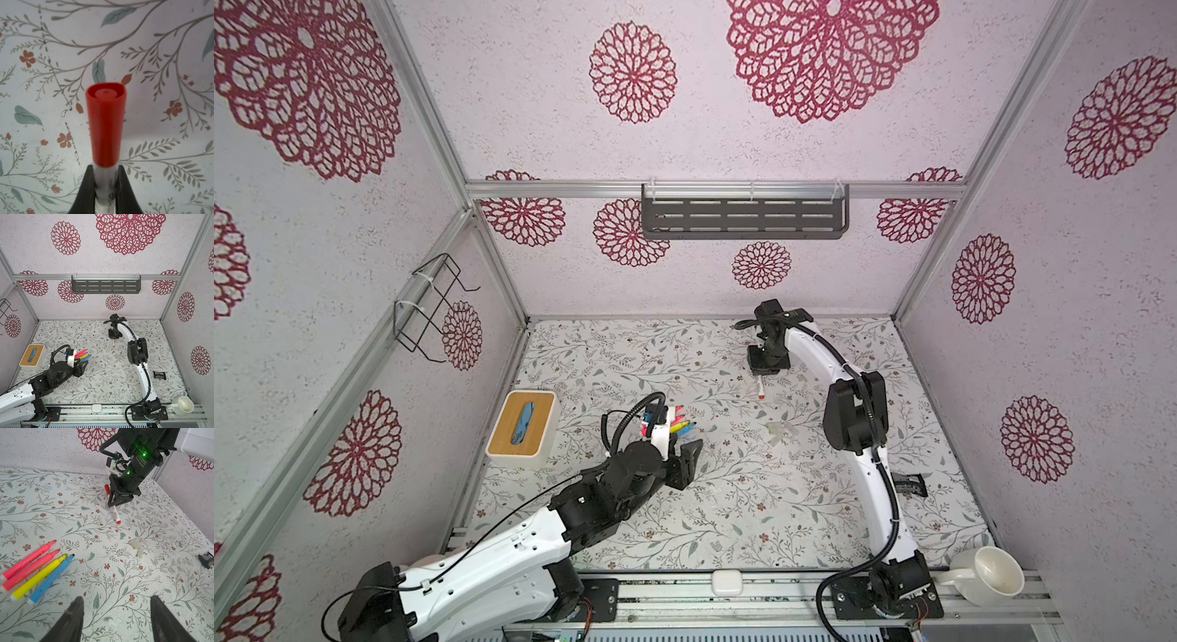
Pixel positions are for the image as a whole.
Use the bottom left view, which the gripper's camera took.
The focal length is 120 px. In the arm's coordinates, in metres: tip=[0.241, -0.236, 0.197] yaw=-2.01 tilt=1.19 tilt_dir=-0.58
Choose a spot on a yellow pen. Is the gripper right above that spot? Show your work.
Yellow pen: at (40, 577)
Spot straight below the gripper: (83, 627)
Offset right in the picture ≈ -0.103 m
Offset up in the picture ≈ 0.078 m
Picture right, in the arm's axes = (cos(yaw), sin(yaw)) = (cos(-2.01), sin(-2.01)) = (-0.425, -0.905)
Picture up, in the arm's axes = (-sin(yaw), cos(yaw)) = (0.905, -0.425)
Move = offset right · picture right + offset up · picture up = -0.103 · (-0.425, -0.905) + 0.078 · (0.905, -0.425) = (0.114, 0.060) m
Target = tip + move = (0.241, -0.236) + (0.114, 0.060) = (0.355, -0.176) m
Length of the move = √(0.114² + 0.060²) = 0.129 m
Lined up (within 0.02 m)? 0.129 ≥ 0.02, so no
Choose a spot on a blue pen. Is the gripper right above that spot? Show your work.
Blue pen: at (50, 579)
Spot straight below the gripper: (83, 627)
Offset right in the picture ≈ -0.081 m
Offset up in the picture ≈ 0.074 m
Picture right, in the arm's axes = (cos(yaw), sin(yaw)) = (cos(-2.01), sin(-2.01)) = (-0.425, -0.905)
Picture up, in the arm's axes = (-sin(yaw), cos(yaw)) = (0.905, -0.425)
Move = offset right · picture right + offset up · picture up = -0.081 · (-0.425, -0.905) + 0.074 · (0.905, -0.425) = (0.101, 0.042) m
Target = tip + move = (0.241, -0.236) + (0.101, 0.042) = (0.342, -0.194) m
Length of the move = √(0.101² + 0.042²) = 0.109 m
Lined up (within 0.02 m)? 0.109 ≥ 0.02, so no
